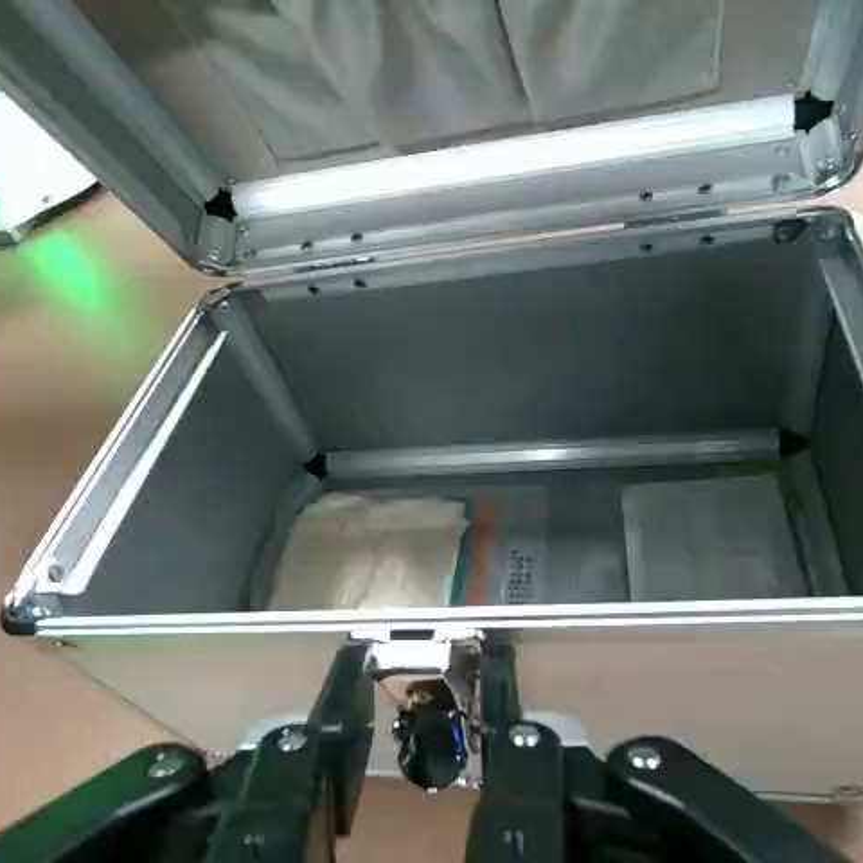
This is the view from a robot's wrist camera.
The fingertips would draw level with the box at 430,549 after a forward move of 15.5 cm.
